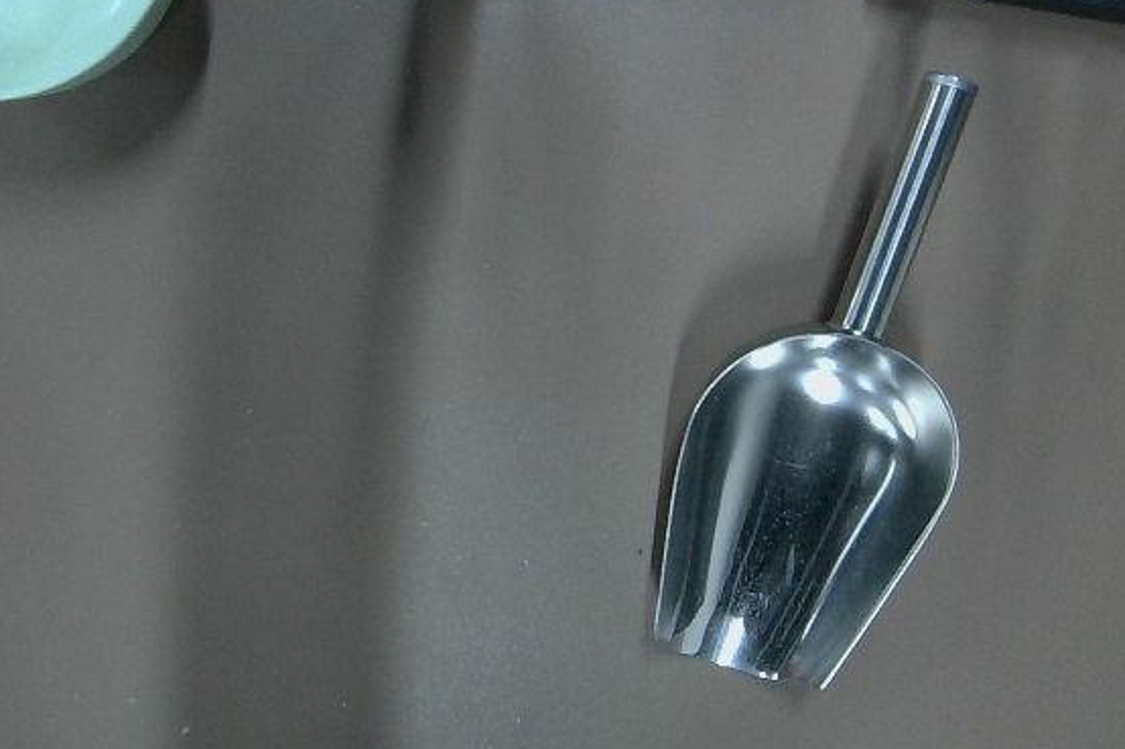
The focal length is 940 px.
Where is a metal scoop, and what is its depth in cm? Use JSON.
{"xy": [819, 451], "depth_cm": 35.5}
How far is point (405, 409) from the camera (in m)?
0.377
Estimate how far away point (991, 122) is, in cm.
37.6
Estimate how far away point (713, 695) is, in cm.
38.0
